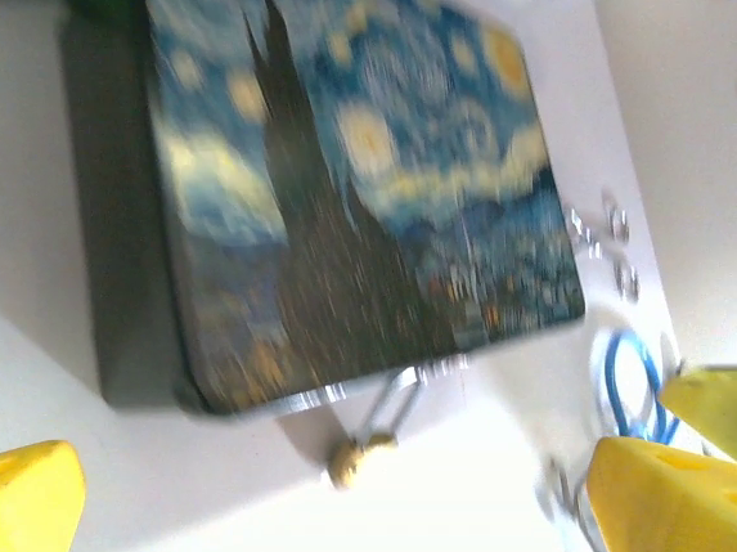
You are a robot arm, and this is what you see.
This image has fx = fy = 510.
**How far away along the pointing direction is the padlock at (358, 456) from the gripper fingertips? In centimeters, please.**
11.2

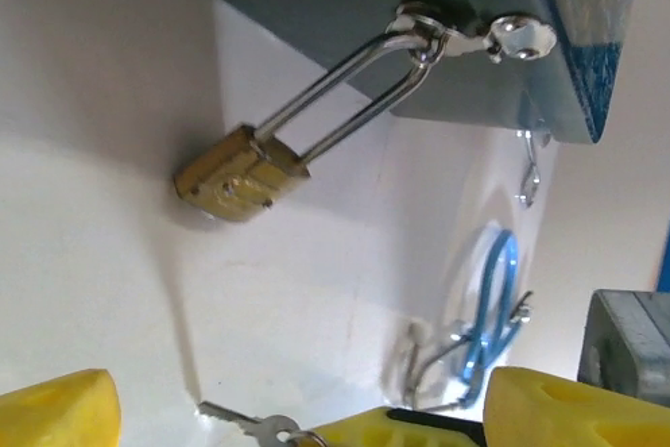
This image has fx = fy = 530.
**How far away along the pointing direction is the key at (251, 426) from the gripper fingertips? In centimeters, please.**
6.4

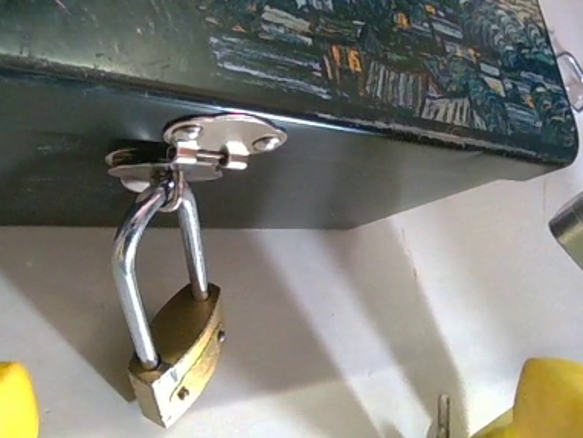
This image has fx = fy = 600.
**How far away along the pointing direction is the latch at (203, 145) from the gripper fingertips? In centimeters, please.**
2.4

